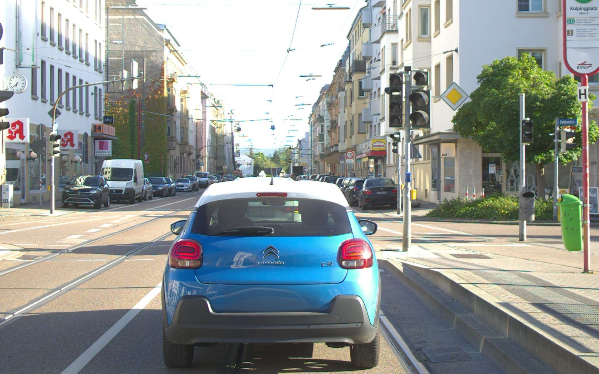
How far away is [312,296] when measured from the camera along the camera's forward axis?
773 centimetres

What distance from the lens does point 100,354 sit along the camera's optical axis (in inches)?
349

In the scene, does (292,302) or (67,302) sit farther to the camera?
(67,302)

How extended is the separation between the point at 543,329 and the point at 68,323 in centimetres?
485

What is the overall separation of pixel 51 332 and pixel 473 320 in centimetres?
404

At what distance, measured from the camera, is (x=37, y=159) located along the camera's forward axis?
51578mm

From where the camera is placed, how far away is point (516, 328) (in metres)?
9.06

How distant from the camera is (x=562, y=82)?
129 ft

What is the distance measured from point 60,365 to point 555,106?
1201 inches

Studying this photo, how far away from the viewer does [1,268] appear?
17071 mm

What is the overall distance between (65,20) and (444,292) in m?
48.8

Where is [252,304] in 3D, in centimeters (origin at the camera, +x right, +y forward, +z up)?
(-32, 769, -86)

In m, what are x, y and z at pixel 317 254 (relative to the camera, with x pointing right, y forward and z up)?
(0.14, 7.78, -0.51)

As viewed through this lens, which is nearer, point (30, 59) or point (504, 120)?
point (504, 120)

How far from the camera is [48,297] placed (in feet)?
44.4

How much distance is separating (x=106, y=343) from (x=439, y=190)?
154 ft

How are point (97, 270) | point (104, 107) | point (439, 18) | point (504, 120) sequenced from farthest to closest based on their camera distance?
point (104, 107) > point (439, 18) > point (504, 120) > point (97, 270)

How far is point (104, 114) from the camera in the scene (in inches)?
2771

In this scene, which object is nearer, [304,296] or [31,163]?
[304,296]

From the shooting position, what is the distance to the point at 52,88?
55.6 m

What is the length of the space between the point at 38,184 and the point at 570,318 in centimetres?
4524

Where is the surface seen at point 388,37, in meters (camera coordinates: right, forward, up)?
(6.74, 79.40, 10.76)

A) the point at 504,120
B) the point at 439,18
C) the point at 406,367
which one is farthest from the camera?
the point at 439,18
